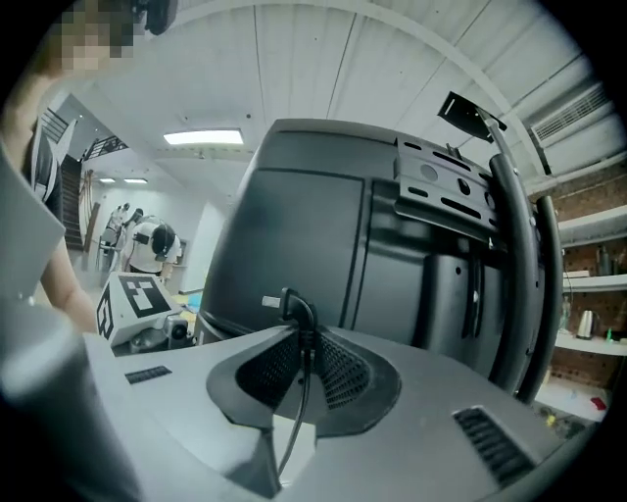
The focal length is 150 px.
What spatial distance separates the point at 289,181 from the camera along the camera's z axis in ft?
0.926

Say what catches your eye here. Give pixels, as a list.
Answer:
- thin black cable (305, 382)
- black plug (286, 305)

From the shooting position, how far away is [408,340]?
19.3cm

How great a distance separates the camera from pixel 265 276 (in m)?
0.244

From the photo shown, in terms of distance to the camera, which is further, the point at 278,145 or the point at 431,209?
the point at 278,145

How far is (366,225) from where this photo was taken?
0.802 ft

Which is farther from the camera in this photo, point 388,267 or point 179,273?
point 179,273

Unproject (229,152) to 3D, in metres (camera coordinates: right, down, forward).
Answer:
(-1.350, -1.648, 2.007)

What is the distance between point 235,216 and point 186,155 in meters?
3.092

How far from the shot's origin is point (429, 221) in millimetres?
170

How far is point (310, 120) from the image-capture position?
36.3 cm

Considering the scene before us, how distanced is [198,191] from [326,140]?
4.167m

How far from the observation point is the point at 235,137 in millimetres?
1298

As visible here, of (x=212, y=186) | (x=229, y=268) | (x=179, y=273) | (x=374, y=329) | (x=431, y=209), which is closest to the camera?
(x=431, y=209)

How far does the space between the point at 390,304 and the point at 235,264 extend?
0.277m

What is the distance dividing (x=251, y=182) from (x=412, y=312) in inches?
15.77

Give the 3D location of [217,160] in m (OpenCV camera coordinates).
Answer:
(-1.533, -1.505, 1.975)

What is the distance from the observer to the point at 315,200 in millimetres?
266
